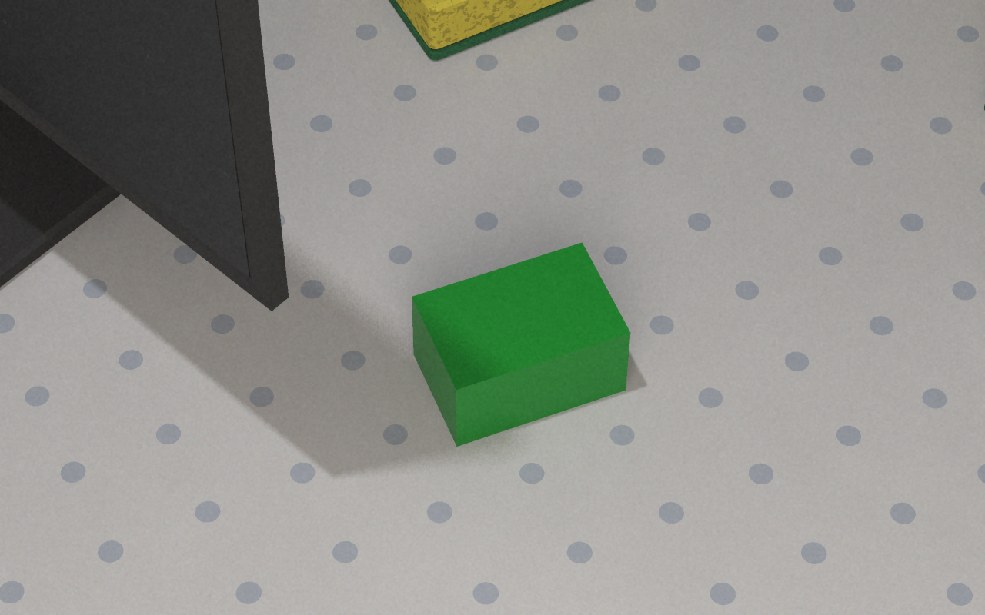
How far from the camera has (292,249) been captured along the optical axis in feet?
3.206

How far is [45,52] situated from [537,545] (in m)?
0.249

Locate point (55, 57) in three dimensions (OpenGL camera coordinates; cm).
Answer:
(-14.5, 8.3, -82.0)

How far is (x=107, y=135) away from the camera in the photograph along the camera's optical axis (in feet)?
2.725

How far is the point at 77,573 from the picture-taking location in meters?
0.889

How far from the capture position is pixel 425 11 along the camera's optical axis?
1.016 metres

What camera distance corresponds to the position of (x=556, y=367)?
0.907 meters

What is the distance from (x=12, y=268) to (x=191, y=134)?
0.678 ft

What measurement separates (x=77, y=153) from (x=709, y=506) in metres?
0.262

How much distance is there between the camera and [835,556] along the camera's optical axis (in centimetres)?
89.5

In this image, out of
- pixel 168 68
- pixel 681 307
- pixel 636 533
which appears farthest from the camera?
pixel 681 307

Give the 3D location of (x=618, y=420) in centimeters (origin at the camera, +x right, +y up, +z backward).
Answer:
(4.7, -4.3, -93.0)

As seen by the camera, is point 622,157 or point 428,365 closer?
point 428,365

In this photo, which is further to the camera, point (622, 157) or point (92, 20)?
point (622, 157)

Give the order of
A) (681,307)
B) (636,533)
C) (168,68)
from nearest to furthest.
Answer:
(168,68), (636,533), (681,307)

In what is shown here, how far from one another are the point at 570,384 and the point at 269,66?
0.696ft

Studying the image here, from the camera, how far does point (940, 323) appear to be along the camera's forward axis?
95.7 cm

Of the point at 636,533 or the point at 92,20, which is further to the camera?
the point at 636,533

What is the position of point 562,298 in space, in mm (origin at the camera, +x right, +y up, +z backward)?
(26, 3, -917)

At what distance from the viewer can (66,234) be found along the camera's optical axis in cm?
97.7

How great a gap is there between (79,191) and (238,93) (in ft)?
0.841

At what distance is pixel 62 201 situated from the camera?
0.978 metres
